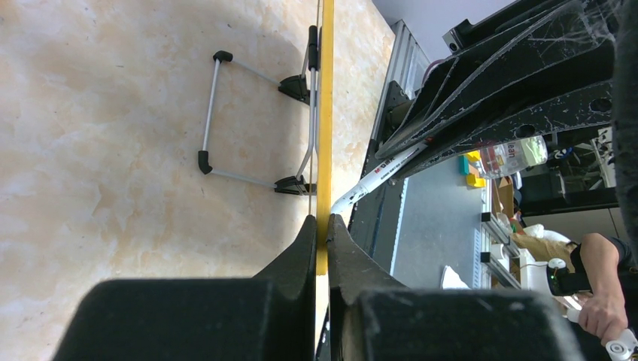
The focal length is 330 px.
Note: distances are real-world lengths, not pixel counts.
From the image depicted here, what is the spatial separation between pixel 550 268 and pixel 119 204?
46.81 inches

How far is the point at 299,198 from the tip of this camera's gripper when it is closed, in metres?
0.303

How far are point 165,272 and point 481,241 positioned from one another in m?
0.835

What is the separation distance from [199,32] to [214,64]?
0.039 metres

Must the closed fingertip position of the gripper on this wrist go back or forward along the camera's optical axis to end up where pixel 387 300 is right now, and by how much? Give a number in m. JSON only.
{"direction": "back", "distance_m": 0.117}

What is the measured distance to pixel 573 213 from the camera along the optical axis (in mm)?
3807

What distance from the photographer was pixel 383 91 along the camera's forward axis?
677 millimetres

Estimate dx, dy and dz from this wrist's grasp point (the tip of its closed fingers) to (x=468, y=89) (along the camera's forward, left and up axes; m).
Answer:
(0.022, -0.076, 0.067)

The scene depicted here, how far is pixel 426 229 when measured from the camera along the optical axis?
2.257ft

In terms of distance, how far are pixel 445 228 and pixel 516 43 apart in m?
0.655

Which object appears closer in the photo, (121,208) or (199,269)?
(121,208)

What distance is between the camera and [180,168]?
0.338 m

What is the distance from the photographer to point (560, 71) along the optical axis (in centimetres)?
15.4

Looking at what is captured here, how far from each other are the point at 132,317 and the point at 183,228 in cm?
32.3

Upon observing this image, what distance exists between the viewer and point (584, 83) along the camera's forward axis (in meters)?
0.149

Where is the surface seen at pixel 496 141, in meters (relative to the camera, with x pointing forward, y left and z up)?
(0.178, -0.095, 0.022)

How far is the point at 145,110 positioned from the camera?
0.322 metres

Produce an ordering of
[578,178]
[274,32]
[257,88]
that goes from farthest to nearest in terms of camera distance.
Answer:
[578,178] → [274,32] → [257,88]

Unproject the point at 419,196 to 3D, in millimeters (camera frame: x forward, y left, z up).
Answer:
(694, -203, -34)

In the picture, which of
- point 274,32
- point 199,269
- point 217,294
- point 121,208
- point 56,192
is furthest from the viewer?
point 274,32

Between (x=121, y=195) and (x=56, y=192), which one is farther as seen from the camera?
(x=121, y=195)

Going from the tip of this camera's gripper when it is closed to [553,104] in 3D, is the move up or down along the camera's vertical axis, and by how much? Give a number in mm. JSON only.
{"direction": "up", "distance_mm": 56}

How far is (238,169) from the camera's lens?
1.276 ft

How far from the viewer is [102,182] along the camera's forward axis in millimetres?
284

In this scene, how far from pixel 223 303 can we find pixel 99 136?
0.325 m

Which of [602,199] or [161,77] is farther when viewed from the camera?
[602,199]

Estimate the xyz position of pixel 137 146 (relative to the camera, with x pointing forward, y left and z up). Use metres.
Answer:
(0.311, 0.180, 0.033)
